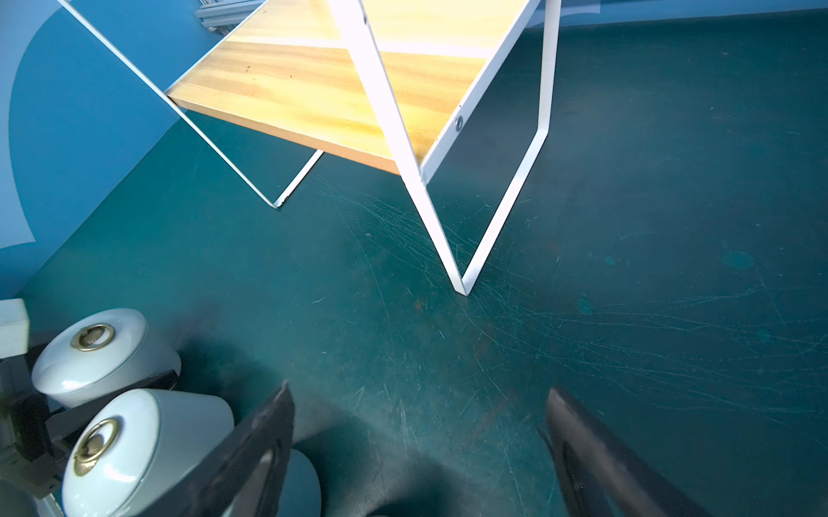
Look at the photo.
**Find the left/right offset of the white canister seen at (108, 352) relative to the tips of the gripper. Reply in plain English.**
From here, 26.3 centimeters to the left.

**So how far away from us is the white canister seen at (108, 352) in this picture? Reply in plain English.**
Around 24.9 centimeters.

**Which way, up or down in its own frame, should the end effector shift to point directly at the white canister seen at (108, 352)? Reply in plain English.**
Go down.

